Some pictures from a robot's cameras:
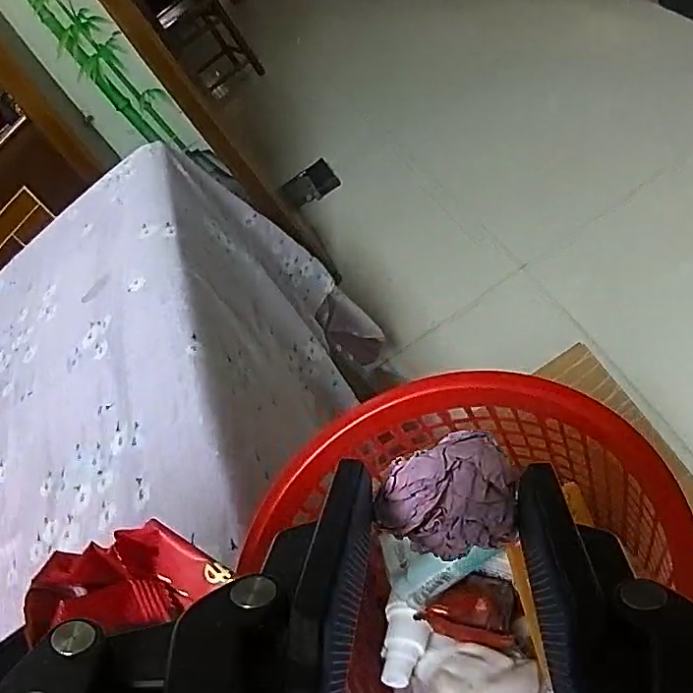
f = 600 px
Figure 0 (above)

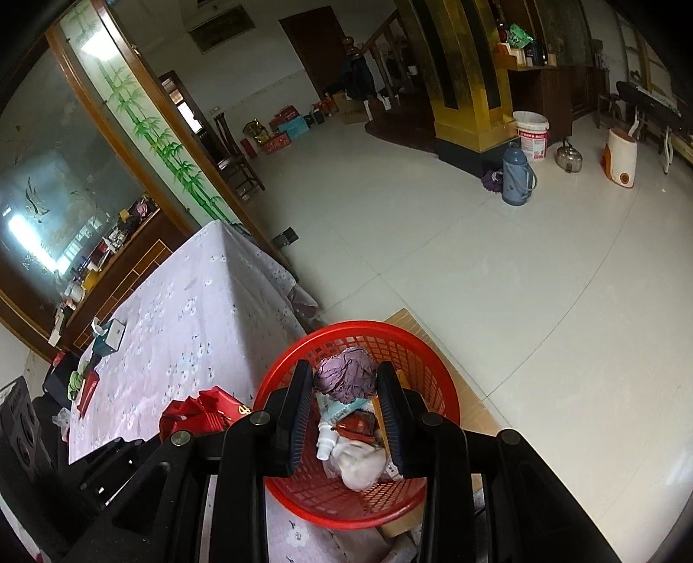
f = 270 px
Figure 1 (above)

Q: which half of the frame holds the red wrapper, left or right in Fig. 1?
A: left
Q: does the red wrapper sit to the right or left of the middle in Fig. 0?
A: left
